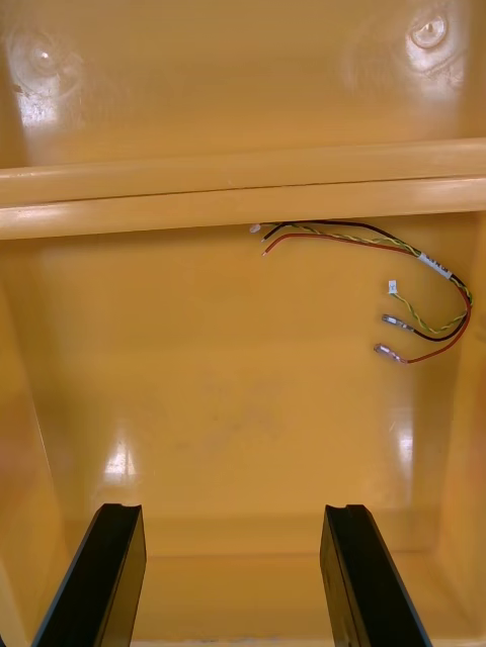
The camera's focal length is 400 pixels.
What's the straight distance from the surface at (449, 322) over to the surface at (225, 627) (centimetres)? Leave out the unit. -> 26.0
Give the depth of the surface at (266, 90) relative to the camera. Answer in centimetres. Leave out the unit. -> 21.9
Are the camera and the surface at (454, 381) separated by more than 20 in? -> No
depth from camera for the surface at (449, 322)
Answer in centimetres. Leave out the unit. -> 26.1
